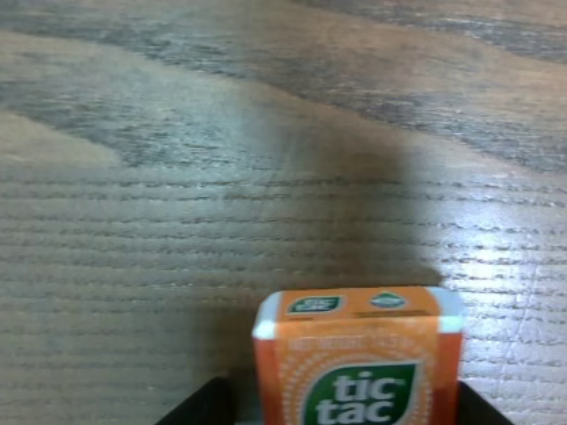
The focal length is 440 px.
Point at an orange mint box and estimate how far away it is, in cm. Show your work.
Position in the image: (356, 345)
Edges: (259, 387), (456, 387)
Apparent size = 456 - 259 = 197 px
True size ~ 3.6 cm
Depth = focal length * true size / apparent size = 440 * 3.6 / 197 = 8.0 cm
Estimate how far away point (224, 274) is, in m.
0.09
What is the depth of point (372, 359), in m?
0.08
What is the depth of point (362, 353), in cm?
7.6
